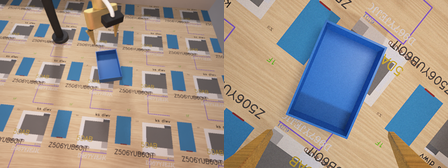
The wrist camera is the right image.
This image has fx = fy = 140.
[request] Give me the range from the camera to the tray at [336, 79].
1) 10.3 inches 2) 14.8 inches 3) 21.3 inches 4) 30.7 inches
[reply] 1
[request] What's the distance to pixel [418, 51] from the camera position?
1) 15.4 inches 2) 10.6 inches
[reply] 2
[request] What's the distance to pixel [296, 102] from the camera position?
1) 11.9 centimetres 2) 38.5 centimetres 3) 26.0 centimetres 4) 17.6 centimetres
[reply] 3
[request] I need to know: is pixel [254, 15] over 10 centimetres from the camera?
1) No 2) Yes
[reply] 2
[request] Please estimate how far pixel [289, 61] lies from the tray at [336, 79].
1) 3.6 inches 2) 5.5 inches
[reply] 1
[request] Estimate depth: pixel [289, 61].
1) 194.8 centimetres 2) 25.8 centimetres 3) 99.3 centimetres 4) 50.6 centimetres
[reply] 2
